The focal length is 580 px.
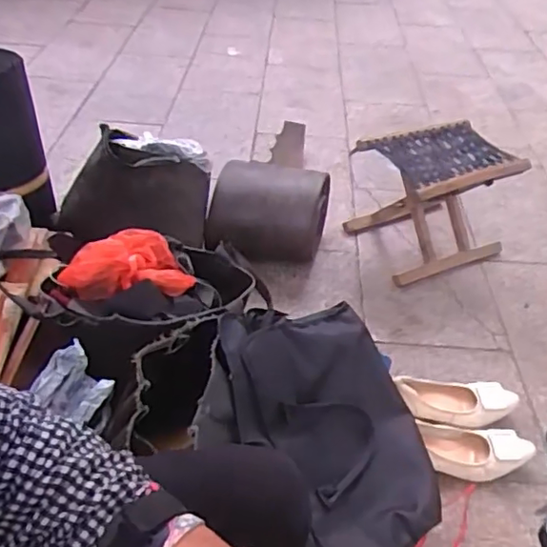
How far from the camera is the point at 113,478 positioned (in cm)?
36.6

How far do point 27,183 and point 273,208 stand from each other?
1.691 ft

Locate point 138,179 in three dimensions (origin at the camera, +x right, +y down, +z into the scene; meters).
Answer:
(-0.265, -0.185, 1.148)

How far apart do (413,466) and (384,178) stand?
3.266ft

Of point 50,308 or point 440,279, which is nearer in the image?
point 50,308

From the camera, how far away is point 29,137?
118.6 cm

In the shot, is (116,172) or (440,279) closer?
(116,172)

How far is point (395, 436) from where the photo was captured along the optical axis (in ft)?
2.801

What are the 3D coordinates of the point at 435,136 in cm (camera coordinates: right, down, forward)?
(36.4, -30.8, 131.4)

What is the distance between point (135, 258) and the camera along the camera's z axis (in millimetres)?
929

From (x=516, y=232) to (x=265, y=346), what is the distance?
0.866 m

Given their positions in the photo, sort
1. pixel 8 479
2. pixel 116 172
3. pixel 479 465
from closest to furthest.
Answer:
pixel 8 479
pixel 479 465
pixel 116 172

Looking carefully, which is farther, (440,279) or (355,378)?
(440,279)

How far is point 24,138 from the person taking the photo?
1185 mm

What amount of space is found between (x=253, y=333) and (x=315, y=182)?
0.547 metres

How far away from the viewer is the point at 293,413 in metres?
0.817

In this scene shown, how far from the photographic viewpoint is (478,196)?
1.488 metres

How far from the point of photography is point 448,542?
85.1 centimetres

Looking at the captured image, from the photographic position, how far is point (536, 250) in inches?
54.01

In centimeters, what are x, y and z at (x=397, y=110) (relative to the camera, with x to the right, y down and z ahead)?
(43.6, -57.3, 204.4)

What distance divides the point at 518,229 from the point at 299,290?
0.591 meters

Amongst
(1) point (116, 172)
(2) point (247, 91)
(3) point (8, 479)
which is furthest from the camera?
(2) point (247, 91)

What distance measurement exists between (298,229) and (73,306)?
0.538 m
